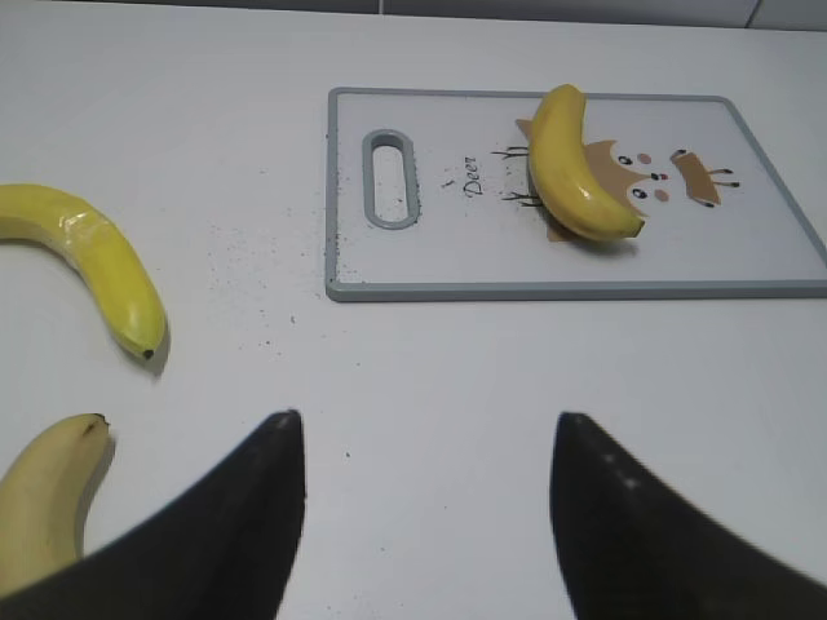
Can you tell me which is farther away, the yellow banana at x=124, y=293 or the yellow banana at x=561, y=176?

The yellow banana at x=561, y=176

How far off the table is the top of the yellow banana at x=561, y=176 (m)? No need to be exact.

0.04 m

